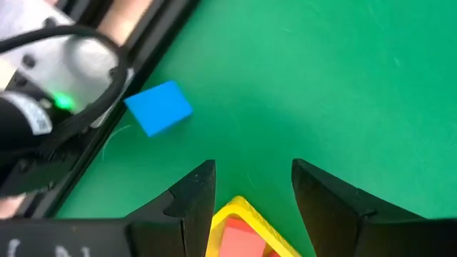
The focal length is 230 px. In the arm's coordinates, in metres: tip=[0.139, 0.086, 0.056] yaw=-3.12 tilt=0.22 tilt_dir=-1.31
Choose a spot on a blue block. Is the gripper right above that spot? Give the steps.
Blue block: at (159, 106)
Where the gripper would land: (249, 146)
Error right in the image ≈ -0.060 m
Error up in the image ≈ 0.029 m
Image right, in the arm's axes = (cos(yaw), sin(yaw)) = (cos(-3.12), sin(-3.12)) = (-1.000, -0.022)
Image up, in the arm's axes = (-sin(yaw), cos(yaw)) = (0.022, -1.000)
Move = error right × image right + error up × image up = -0.060 × (-1.000, -0.022) + 0.029 × (0.022, -1.000) = (0.061, -0.028) m
Goal = tip + move = (0.139, 0.086) + (0.061, -0.028) = (0.200, 0.058) m
Length of the move = √(0.061² + (-0.028)²) = 0.067 m
Lined up (within 0.02 m)? 0.067 ≥ 0.02, so no
